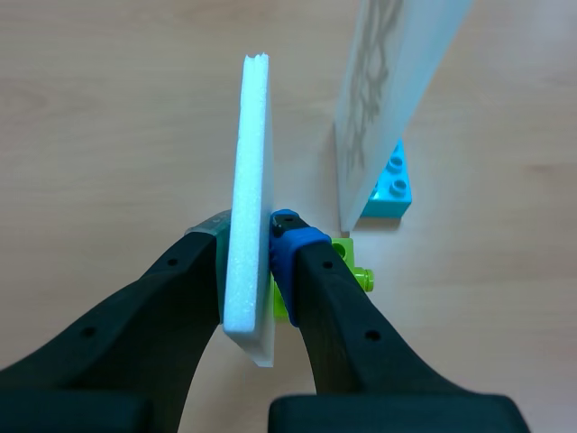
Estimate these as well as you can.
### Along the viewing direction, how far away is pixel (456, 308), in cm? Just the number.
20.7

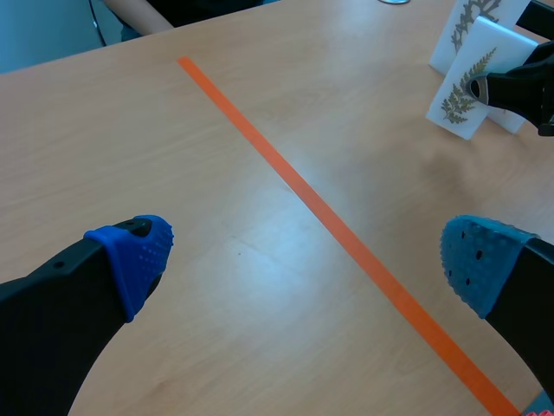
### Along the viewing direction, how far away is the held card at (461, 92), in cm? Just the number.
34.8

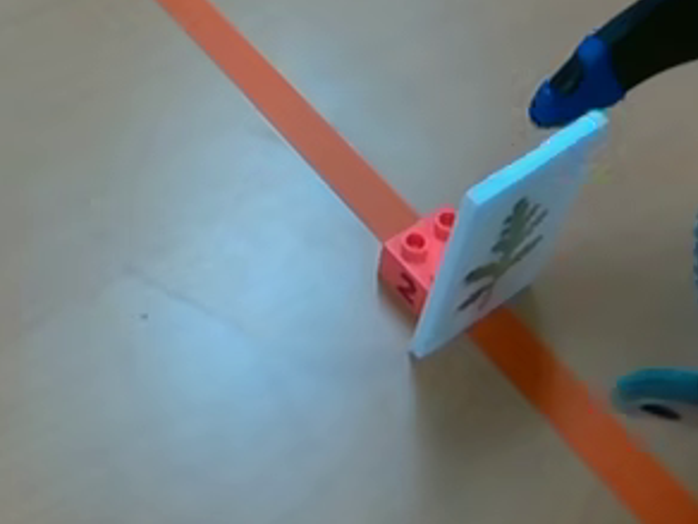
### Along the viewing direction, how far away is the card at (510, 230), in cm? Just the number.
29.4

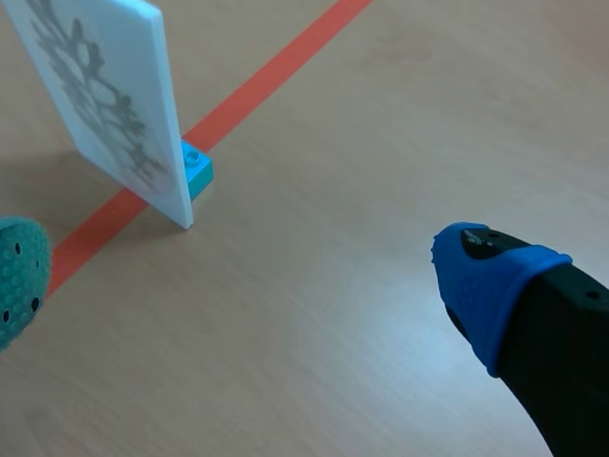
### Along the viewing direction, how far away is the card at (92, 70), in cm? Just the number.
19.4

